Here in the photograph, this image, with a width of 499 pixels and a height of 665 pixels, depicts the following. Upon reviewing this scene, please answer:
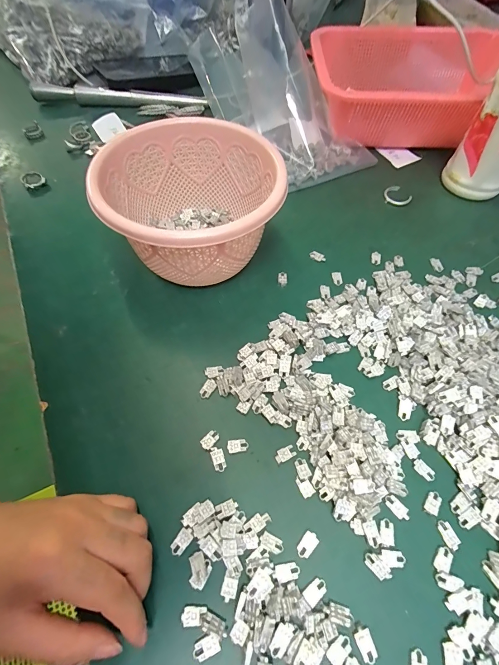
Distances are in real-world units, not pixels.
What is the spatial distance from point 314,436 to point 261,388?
51 millimetres

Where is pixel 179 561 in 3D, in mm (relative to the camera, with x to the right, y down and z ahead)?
(-42, 136, 194)

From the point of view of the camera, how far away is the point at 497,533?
0.205 metres

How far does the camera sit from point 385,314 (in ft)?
0.920

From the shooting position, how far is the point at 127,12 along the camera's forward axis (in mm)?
559

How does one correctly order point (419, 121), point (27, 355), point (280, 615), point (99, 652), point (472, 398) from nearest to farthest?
point (99, 652)
point (280, 615)
point (472, 398)
point (419, 121)
point (27, 355)

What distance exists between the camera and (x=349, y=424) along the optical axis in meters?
0.229

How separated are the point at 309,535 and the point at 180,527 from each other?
8.0cm

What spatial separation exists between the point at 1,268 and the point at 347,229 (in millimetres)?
1491

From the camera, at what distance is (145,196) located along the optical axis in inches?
12.26

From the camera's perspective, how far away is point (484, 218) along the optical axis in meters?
0.365

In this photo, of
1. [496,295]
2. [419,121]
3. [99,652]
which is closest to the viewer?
[99,652]

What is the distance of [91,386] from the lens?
24.8 centimetres

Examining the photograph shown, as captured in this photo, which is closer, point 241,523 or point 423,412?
point 241,523

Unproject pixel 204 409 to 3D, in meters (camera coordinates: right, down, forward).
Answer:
(-0.033, 0.057, 0.244)

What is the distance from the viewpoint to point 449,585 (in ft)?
0.623

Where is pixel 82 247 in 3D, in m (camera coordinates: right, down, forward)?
(-0.166, -0.085, 0.326)

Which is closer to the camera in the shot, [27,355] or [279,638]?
[279,638]

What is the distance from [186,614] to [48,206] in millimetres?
391

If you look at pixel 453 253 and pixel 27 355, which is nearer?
pixel 453 253

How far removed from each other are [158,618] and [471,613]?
17.4cm

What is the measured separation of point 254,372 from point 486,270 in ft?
0.843

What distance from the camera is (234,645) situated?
0.574 feet
